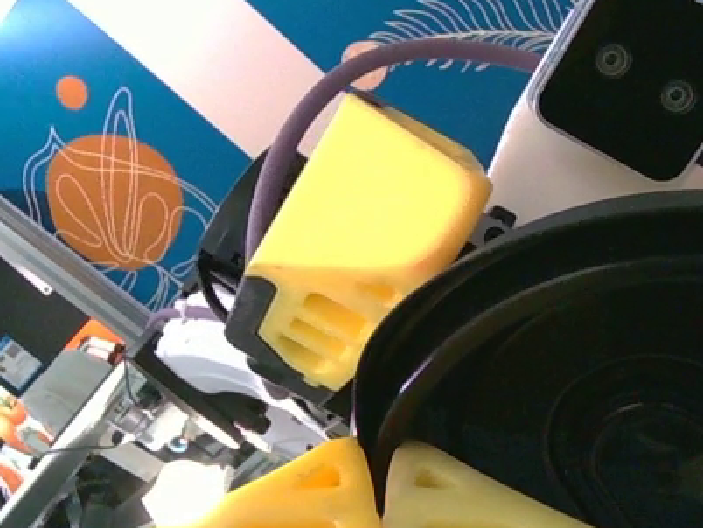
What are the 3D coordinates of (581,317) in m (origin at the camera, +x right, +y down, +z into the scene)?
(0.030, 0.007, 0.089)

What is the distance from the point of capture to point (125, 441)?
1034 millimetres

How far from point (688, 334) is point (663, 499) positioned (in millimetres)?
25

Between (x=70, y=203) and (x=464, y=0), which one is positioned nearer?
(x=464, y=0)

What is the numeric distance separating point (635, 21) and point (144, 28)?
0.634 metres

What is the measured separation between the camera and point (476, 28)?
2.207 ft

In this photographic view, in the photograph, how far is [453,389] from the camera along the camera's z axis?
3.80 inches

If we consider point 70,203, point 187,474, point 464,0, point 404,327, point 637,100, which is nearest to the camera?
point 404,327

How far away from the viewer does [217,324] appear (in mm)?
434

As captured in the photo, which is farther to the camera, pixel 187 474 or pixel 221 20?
pixel 187 474

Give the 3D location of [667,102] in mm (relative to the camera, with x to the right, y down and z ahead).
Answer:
(78, -40, 165)

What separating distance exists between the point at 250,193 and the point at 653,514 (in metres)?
0.168

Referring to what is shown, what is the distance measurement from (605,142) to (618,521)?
0.337 feet

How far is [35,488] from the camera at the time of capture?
0.979 m

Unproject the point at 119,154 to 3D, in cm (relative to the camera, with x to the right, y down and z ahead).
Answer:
(-25.5, -12.1, 75.8)

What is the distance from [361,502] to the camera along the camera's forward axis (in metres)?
0.075

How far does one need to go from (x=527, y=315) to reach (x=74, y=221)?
2.610ft

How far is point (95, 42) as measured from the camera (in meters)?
0.709

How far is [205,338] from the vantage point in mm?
434

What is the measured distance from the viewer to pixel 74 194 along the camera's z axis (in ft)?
2.565

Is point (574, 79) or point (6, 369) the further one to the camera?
point (6, 369)

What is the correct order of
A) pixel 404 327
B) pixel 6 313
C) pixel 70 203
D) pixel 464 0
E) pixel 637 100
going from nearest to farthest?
1. pixel 404 327
2. pixel 637 100
3. pixel 464 0
4. pixel 70 203
5. pixel 6 313
